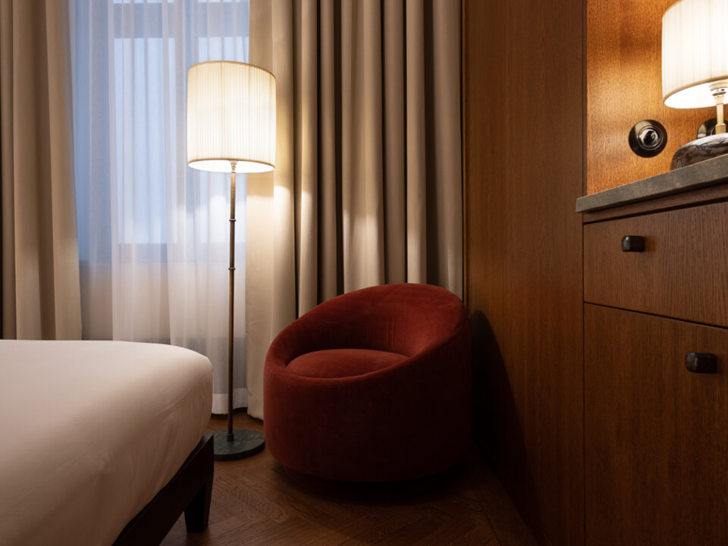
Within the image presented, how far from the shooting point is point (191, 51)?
2539 millimetres

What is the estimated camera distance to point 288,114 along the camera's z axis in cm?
244

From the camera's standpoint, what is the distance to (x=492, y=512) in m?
1.57

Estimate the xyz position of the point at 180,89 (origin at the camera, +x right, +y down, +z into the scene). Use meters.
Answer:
(-0.93, -0.92, 2.53)

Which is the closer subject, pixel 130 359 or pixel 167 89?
pixel 130 359

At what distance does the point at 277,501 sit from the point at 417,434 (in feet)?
1.66

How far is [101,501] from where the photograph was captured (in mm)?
726

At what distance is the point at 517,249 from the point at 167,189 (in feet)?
5.80

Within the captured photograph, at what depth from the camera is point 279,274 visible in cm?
241

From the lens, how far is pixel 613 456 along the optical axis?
0.99 metres

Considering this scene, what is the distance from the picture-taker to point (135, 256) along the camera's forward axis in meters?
2.54

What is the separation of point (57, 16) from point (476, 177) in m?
2.17

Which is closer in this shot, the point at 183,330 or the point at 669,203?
the point at 669,203

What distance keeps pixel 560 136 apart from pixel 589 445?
73 centimetres

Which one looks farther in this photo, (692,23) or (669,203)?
(692,23)

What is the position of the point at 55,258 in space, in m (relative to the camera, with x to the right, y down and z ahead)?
(-1.52, -0.07, 2.46)

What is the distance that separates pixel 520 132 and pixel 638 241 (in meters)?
0.76

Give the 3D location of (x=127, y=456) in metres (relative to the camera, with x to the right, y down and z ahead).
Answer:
(-0.39, 0.30, 0.83)

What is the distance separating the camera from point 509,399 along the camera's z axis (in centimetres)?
167

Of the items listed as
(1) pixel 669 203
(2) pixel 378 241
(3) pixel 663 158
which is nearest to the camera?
(1) pixel 669 203

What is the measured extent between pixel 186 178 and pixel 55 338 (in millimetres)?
1021

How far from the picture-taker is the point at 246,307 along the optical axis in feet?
8.08

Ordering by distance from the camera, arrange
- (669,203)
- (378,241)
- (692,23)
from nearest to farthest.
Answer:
(669,203)
(692,23)
(378,241)
